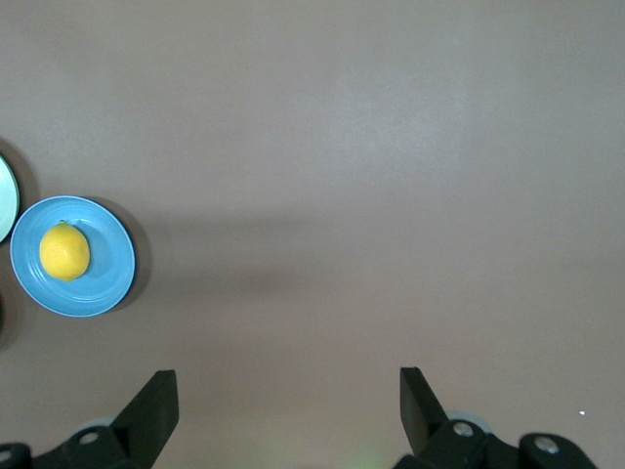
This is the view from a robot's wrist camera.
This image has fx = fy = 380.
* **est. distance the mint-green plate at (5, 210) to the lemon at (64, 252):** 14 centimetres
* **distance from camera to the mint-green plate at (5, 210):** 59 centimetres
* **distance from the point at (186, 277) to the point at (165, 405):** 51 centimetres
* **the lemon at (64, 252) z distance from camera:** 56 centimetres
* **nearer of the point at (45, 369) and the point at (460, 27):** the point at (460, 27)
* **Distance (the point at (45, 369), the point at (558, 26)):** 100 centimetres
* **the point at (489, 340) depth from viewpoint:** 63 centimetres
